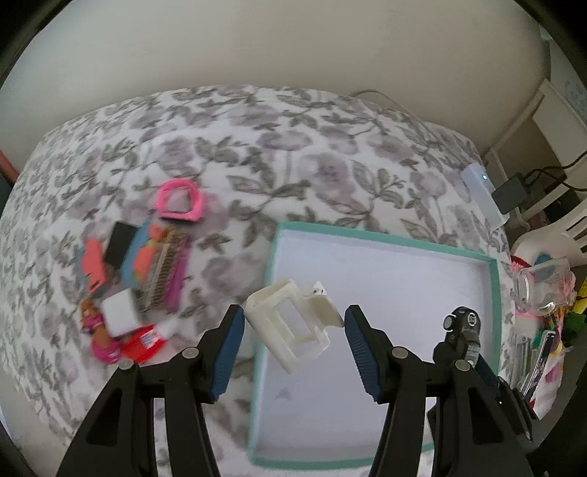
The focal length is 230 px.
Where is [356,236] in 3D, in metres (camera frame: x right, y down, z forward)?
(0.063, -0.016, 0.219)

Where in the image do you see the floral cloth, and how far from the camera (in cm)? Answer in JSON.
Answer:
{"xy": [294, 154], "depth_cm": 27.4}

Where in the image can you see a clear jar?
[543,290]

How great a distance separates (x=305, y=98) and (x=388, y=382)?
1.321 feet

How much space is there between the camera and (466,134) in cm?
36.5

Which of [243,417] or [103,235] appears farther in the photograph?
[103,235]

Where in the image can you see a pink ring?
(180,200)

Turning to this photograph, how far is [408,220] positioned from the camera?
0.842 feet

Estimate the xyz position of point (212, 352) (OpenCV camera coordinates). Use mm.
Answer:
(-29, 37, 74)

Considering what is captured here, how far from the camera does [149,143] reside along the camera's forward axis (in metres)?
0.27

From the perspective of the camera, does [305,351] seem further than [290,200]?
No

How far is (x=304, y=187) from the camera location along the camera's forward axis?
259 millimetres

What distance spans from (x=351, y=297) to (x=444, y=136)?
0.39 meters

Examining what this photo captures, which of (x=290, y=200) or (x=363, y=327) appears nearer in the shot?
(x=363, y=327)

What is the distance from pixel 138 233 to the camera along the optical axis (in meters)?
0.20

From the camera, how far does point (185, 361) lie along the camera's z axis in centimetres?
6.6

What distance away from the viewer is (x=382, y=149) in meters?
0.29

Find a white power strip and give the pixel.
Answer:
(484, 198)

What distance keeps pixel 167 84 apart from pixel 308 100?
1.033 ft

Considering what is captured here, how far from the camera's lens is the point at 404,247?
227 millimetres

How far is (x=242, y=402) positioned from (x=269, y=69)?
0.51 metres
